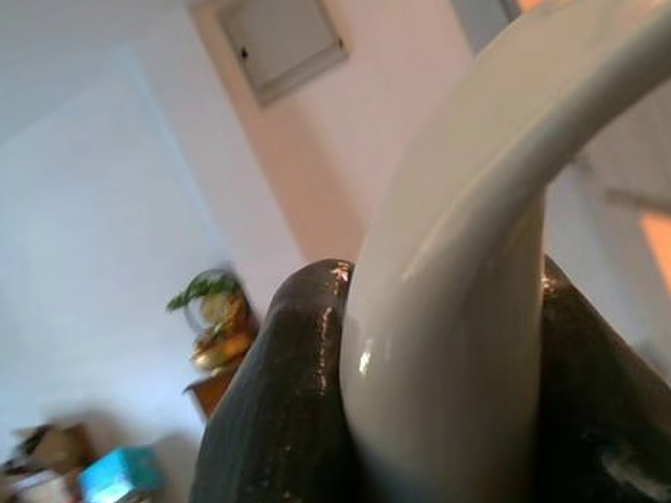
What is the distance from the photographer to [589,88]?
0.220 feet

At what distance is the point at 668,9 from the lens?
0.064 m

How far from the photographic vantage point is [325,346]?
2.62 inches

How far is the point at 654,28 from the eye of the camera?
0.211 feet

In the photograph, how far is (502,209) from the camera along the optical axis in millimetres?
68

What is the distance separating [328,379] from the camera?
0.063m

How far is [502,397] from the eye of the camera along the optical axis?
0.057 m

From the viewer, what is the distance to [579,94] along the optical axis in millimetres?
68

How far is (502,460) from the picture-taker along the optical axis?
0.059 m
